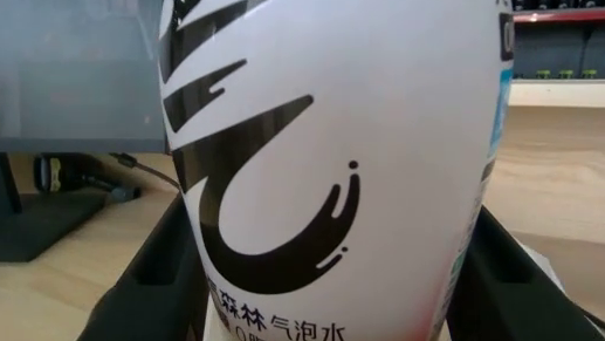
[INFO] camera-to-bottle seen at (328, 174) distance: 6.2 cm
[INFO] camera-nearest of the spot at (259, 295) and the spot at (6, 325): The spot at (259, 295)
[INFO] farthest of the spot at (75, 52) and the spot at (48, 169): The spot at (48, 169)
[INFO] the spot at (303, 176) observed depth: 6.3 cm
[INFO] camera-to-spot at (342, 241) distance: 6.7 cm
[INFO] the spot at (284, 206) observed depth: 6.5 cm
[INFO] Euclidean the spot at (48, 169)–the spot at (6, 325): 34.6 cm
